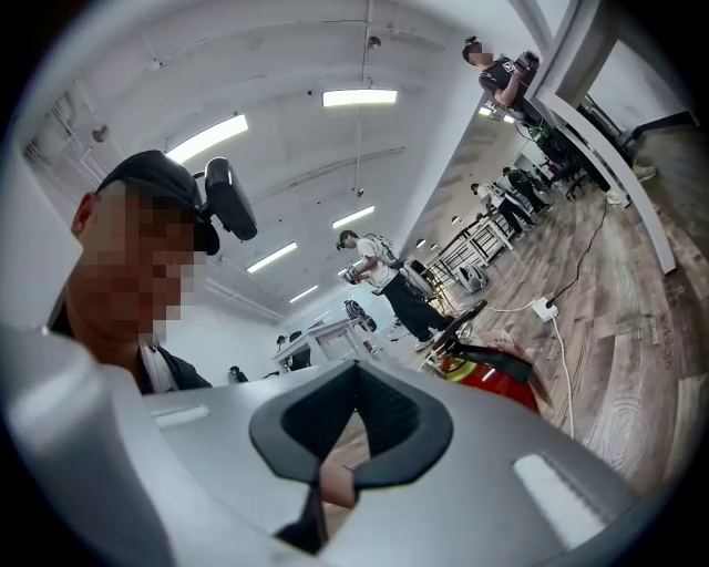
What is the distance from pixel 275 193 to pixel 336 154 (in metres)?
1.40

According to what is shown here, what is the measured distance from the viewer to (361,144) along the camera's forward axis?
2884 millimetres

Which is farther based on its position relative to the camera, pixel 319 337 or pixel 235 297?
pixel 235 297

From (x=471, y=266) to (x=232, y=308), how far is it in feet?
17.43

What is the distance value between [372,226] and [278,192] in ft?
11.54

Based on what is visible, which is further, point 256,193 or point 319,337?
point 256,193

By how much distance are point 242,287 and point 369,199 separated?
15.139 feet

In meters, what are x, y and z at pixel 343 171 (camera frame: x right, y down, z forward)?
(-0.337, -2.465, 3.434)

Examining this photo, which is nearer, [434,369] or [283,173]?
[434,369]

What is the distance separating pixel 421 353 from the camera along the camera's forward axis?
4.870 ft

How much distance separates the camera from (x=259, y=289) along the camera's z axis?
17.124 feet

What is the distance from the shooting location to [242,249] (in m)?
3.60

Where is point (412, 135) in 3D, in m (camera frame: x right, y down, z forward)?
(1.268, -3.391, 3.146)

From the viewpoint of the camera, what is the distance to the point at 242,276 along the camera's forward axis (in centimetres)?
418.1

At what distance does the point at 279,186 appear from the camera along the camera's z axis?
2.74 metres

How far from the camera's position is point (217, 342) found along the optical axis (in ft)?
8.59

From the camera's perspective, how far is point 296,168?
8.685 ft
